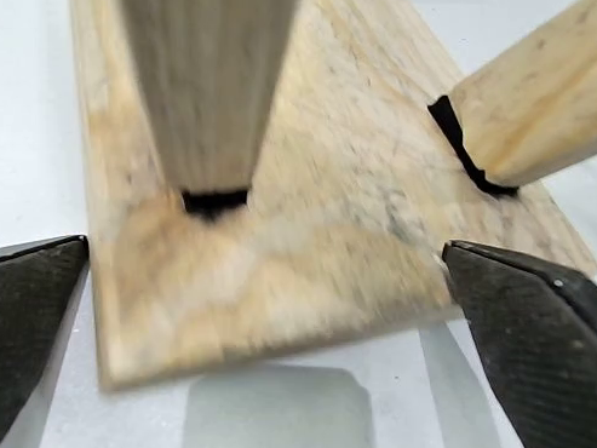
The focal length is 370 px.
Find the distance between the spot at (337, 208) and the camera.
The z-distance from the camera to the spot at (337, 208) is 10.2 cm.
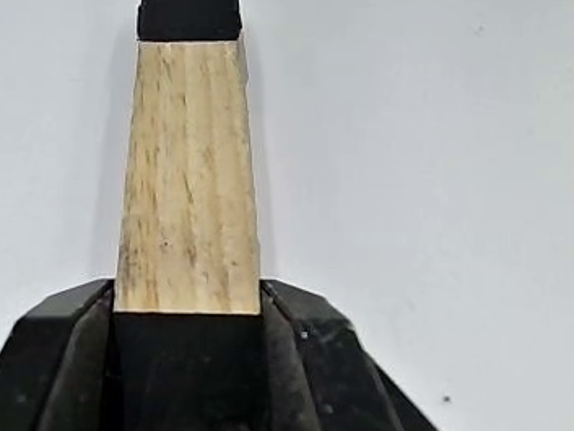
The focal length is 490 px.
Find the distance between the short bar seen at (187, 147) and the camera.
The z-distance from the camera to the short bar seen at (187, 147) is 10.9 cm.
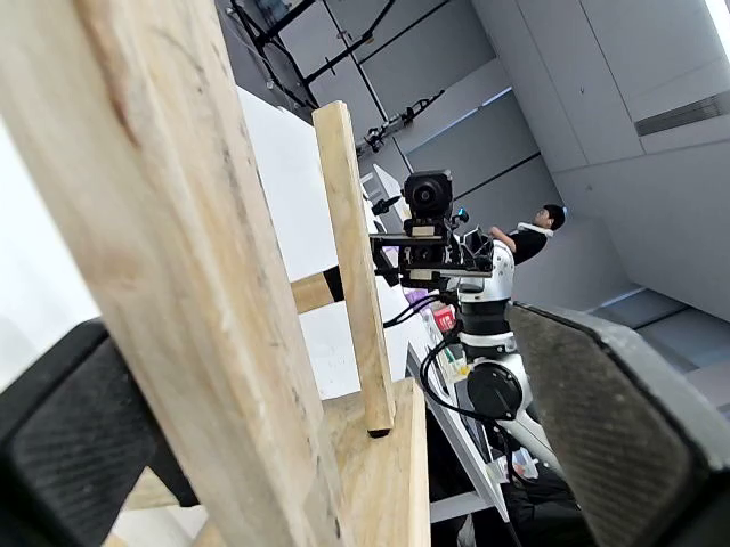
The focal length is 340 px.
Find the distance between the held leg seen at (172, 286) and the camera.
The z-distance from the camera to the held leg seen at (172, 286) is 5.7 cm.
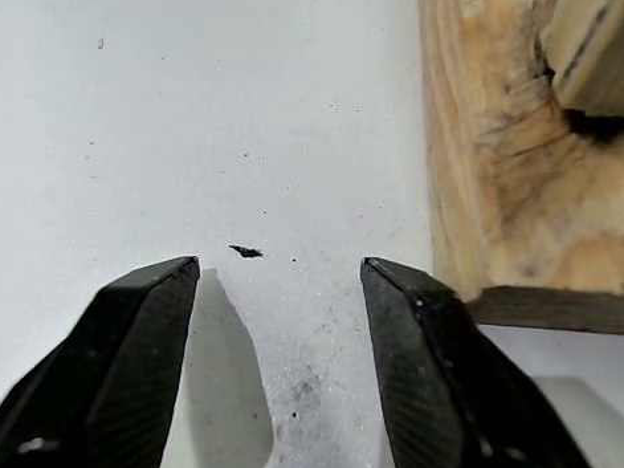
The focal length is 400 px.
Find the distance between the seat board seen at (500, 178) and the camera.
The z-distance from the camera to the seat board seen at (500, 178) is 8.4 cm.
